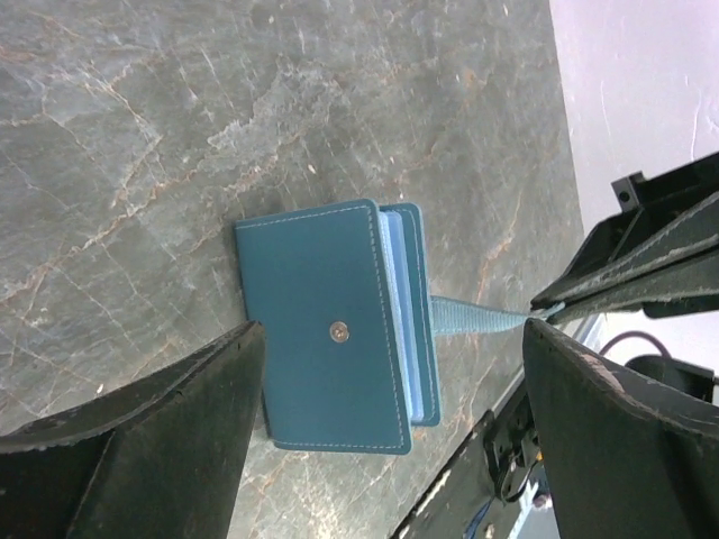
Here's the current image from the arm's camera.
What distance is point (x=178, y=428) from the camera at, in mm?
92
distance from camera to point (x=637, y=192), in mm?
240
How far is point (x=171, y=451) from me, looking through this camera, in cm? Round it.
9
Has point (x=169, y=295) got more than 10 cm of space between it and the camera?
yep
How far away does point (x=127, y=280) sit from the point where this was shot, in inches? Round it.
7
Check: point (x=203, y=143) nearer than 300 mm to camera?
yep
